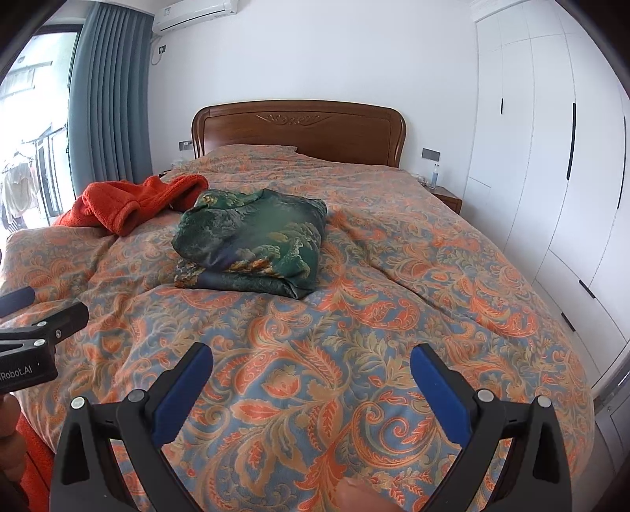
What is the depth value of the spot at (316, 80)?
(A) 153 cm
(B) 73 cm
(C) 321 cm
(A)

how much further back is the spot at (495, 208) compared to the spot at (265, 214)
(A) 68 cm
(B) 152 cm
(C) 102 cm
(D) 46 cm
(C)

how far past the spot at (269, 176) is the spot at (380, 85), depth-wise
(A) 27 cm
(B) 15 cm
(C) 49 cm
(A)

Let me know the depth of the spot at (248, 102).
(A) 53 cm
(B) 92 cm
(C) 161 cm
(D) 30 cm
(C)

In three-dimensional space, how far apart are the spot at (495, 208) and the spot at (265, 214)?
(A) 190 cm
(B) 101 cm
(A)

